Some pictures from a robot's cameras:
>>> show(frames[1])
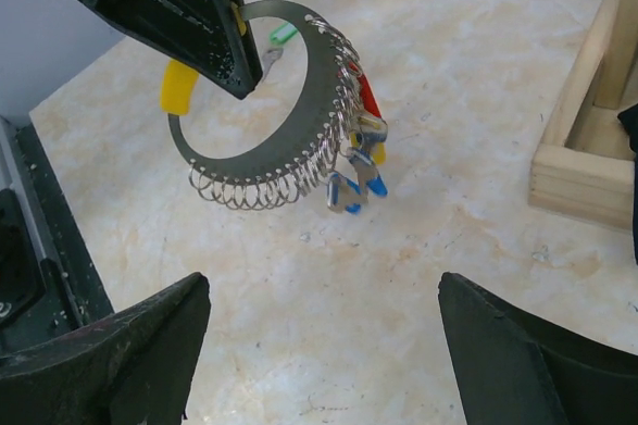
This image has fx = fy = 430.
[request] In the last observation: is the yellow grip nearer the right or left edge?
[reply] left
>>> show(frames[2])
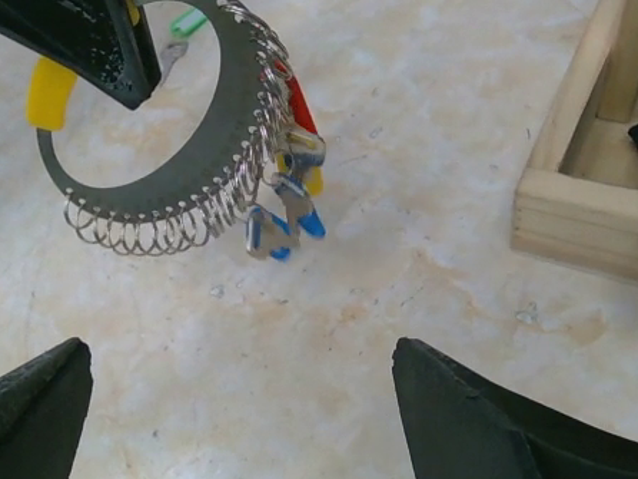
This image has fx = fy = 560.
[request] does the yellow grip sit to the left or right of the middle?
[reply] left
